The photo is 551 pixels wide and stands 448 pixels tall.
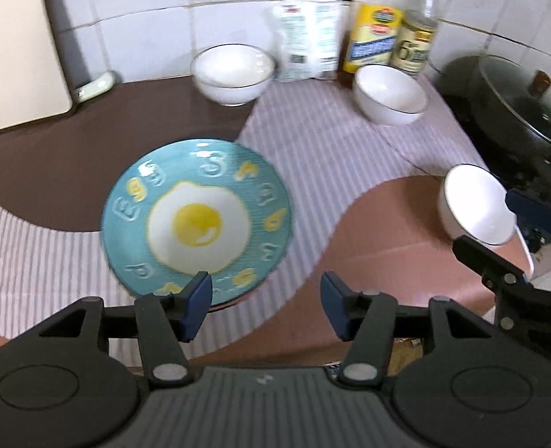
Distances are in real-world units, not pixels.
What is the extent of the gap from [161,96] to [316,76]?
256mm

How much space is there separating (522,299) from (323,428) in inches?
5.28

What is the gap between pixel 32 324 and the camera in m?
0.28

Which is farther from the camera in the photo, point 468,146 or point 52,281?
point 468,146

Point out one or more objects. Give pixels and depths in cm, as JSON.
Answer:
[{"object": "plate", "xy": [196, 217], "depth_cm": 34.1}, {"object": "lidded pot", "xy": [528, 107], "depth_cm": 40.0}]

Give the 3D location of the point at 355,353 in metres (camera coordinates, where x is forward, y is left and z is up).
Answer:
(0.070, -0.019, -0.030)

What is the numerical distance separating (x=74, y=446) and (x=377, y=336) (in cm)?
7.2

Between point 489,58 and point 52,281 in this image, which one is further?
point 489,58

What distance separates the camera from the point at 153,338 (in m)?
0.07

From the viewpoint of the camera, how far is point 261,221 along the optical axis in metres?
0.34

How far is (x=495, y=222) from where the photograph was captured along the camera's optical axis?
1.191ft

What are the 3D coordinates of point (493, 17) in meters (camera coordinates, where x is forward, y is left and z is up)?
(0.446, -0.457, 0.411)

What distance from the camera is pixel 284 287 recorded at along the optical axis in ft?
1.10

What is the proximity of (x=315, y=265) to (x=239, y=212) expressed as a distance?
10.1 centimetres

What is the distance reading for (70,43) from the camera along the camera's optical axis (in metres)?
0.38

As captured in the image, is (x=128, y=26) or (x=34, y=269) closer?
(x=34, y=269)

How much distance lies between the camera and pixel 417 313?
93 mm

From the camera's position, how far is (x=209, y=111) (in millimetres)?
452
